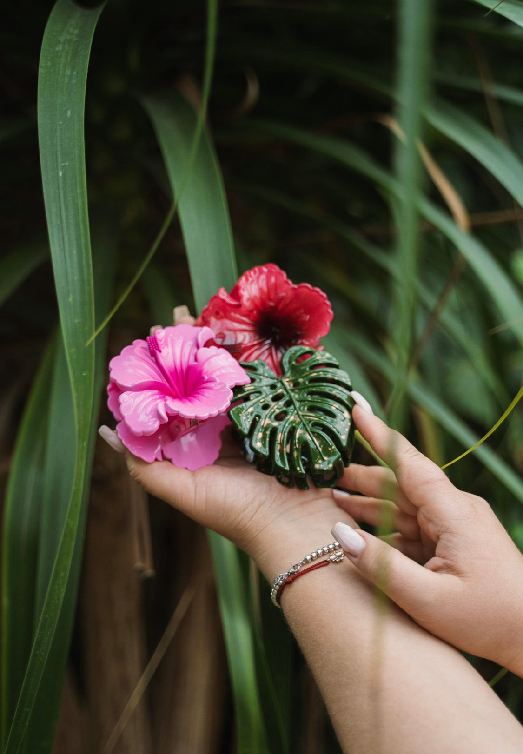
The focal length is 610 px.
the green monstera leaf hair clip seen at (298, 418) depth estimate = 0.350 metres.
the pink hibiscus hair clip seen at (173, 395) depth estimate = 0.357 metres.
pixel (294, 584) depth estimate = 0.328 metres.
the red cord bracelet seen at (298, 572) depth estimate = 0.325 metres.
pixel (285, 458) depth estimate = 0.339 metres.
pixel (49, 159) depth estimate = 0.315 metres.
